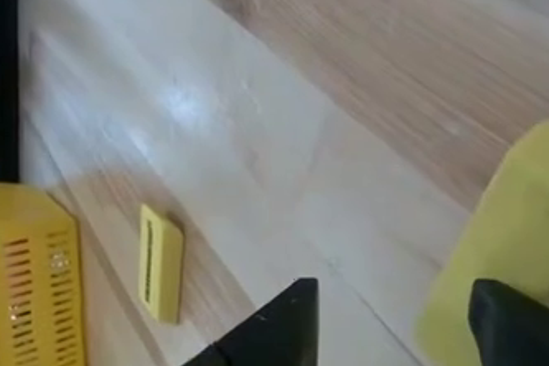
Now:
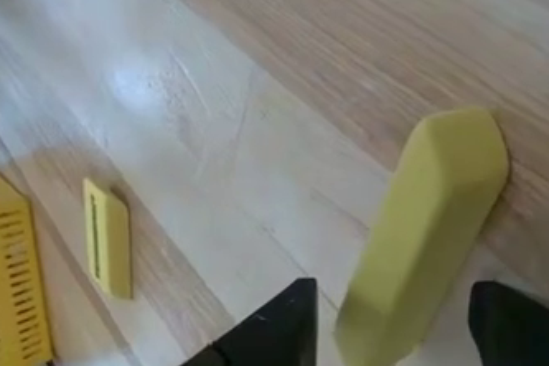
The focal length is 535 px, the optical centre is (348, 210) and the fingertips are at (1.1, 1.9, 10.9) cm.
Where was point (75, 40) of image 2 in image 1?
[142, 72]
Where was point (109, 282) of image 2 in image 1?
[158, 306]
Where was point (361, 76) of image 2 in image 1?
[446, 120]
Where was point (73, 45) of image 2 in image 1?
[139, 76]
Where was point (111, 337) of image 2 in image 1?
[151, 360]
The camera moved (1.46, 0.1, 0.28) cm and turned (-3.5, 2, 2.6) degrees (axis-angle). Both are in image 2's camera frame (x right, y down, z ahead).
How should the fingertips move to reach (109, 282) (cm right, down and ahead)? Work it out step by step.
In image 1: (158, 306)
Lens distortion: small
With the camera's turn undone = (158, 306) rotated by (3.5, -2, -2.6) degrees = (142, 283)
Disparity in x = 142 - 109 = 33 px
Pixels from centre = 142 - 348 = -206 px
Depth = (focal length * move right - pixels from centre * move ahead) / disparity = (535 * 1.46 - (-206) * 0.28) / 33 = (781.1 - (-57.68)) / 33 = 838.78 / 33 = 25.4 cm
Right of the camera = (x - centre x) * depth / focal length = (109 - 348) * 25.4 / 535 = -11.3 cm
Down from the camera = (y - centre y) * depth / focal length = (282 - 210) * 25.4 / 535 = 3.4 cm
From the fingertips = (right, down, depth) - fingertips = (-11.3, 3.4, 25.4) - (1.1, 1.9, 10.9) = (-12.4, 1.5, 14.5) cm
Between the fingers? no
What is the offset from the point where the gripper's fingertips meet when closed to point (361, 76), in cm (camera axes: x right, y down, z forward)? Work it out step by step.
In image 1: (446, 120)
Lens distortion: small
With the camera's turn undone = (446, 120) rotated by (3.5, -2, -2.6) degrees = (423, 83)
Disparity in x = 423 - 361 = 62 px
Pixels from centre = 423 - 348 = 75 px
Depth = (focal length * move right - pixels from centre * move ahead) / disparity = (535 * 1.46 - 75 * 0.28) / 62 = (781.1 - 21) / 62 = 760.1 / 62 = 12.3 cm
Right of the camera = (x - centre x) * depth / focal length = (361 - 348) * 12.3 / 535 = 0.3 cm
Down from the camera = (y - centre y) * depth / focal length = (76 - 210) * 12.3 / 535 = -3.1 cm
From the fingertips = (right, down, depth) - fingertips = (0.3, -3.1, 12.3) - (1.1, 1.9, 10.9) = (-0.8, -5.0, 1.4) cm
Between the fingers? no
